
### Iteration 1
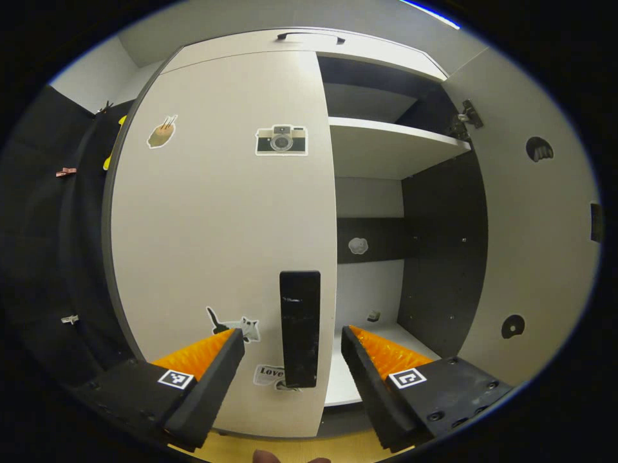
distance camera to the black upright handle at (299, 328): 0.15 m
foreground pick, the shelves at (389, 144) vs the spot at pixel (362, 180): the shelves at (389, 144)

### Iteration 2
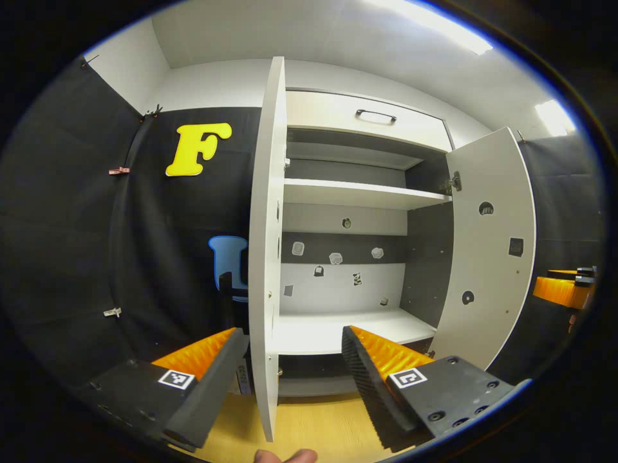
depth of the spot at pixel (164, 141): 0.71 m
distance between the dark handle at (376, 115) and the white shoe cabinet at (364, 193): 0.26 m
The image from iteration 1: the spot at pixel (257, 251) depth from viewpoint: 0.18 m
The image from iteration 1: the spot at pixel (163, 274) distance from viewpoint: 0.17 m
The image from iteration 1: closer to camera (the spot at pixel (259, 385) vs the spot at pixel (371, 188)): the spot at pixel (259, 385)
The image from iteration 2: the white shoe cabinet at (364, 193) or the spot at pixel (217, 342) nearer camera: the spot at pixel (217, 342)
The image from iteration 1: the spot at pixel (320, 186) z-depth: 0.18 m
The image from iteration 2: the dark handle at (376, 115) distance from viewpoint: 0.46 m
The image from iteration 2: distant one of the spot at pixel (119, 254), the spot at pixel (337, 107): the spot at pixel (119, 254)
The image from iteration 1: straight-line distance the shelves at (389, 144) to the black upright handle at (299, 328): 0.30 m
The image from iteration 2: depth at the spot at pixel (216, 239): 0.77 m
